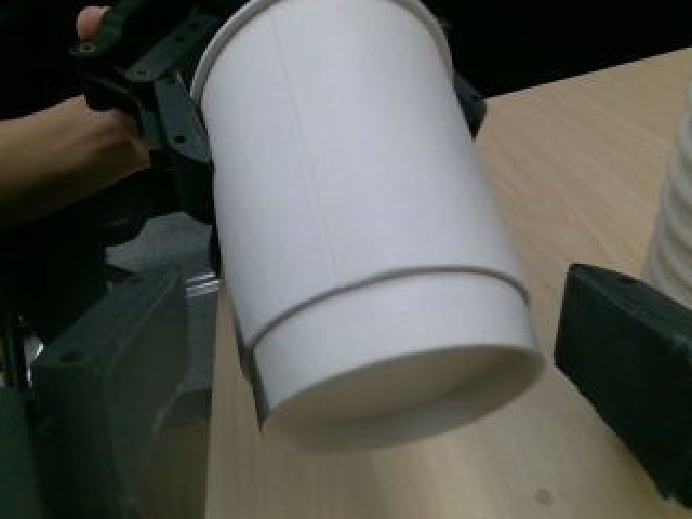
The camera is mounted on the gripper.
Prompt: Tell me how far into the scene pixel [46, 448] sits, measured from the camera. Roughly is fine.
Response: Roughly 8 cm.

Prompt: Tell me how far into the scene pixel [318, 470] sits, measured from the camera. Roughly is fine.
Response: Roughly 23 cm.

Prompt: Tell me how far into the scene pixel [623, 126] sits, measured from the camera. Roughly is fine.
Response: Roughly 42 cm.

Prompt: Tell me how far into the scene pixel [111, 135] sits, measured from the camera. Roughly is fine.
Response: Roughly 30 cm.

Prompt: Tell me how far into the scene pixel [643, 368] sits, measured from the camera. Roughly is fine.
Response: Roughly 9 cm.

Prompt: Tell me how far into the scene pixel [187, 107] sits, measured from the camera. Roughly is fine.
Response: Roughly 11 cm.

